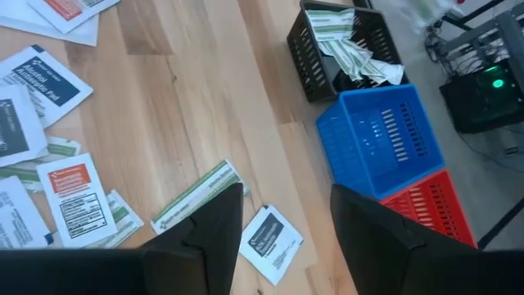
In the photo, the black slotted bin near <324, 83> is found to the right of the gripper.
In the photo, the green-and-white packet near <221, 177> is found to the left of the gripper.
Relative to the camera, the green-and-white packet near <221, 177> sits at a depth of twenty-four centimetres.
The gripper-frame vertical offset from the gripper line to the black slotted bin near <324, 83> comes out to two centimetres up.
